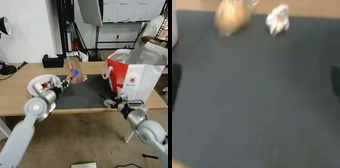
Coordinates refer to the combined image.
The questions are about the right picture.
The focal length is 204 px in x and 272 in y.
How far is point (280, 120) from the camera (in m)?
0.275
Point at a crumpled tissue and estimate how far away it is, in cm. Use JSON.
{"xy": [278, 19], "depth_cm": 45.4}
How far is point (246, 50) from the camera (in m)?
0.434
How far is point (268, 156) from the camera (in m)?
0.238
